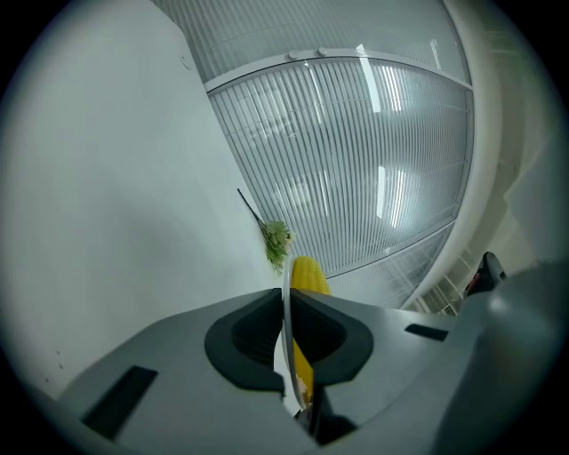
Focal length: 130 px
Which of the point at column 367, row 221 or the point at column 333, row 119 is the shorter distance from the camera?
Answer:
point at column 333, row 119
Verify: the point at column 245, row 313 has smaller depth from the camera than the point at column 374, row 237.
Answer:
Yes
dist the point at column 367, row 221 to the point at column 339, row 192? (Unit: centimeters)
Answer:
24.7
Need the closer of the point at column 187, row 209 and the point at column 339, row 192 to the camera.
Answer:
point at column 187, row 209
Estimate how far from the lens the point at column 218, row 308 is. (Unit: centimeters)
Answer:
6.7
